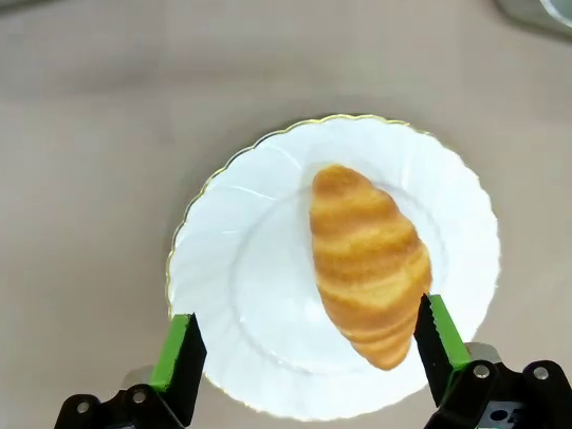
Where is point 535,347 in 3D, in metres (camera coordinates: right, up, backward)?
(0.241, -0.128, -0.300)

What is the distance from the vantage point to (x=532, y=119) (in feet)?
0.757

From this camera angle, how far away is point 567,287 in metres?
0.282

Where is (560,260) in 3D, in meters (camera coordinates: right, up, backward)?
(0.238, -0.041, -0.271)

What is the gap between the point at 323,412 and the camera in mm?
272

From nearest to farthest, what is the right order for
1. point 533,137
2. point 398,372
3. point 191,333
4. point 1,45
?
point 191,333 → point 1,45 → point 533,137 → point 398,372

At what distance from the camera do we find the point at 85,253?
230mm

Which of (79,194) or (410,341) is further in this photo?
(410,341)

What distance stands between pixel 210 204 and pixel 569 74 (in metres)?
0.278

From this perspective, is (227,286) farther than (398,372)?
No

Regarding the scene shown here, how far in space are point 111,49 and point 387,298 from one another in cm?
21.2

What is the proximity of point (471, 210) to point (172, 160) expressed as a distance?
190 mm

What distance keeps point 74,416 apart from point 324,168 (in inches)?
6.82

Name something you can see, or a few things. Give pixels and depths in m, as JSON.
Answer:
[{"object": "plate", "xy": [251, 278], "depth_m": 0.235}, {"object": "bread", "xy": [367, 264], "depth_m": 0.200}]

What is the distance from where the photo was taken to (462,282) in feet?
0.813

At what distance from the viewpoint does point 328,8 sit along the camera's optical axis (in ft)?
0.653

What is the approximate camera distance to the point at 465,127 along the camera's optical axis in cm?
22.8

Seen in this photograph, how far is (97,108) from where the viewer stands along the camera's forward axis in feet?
0.666
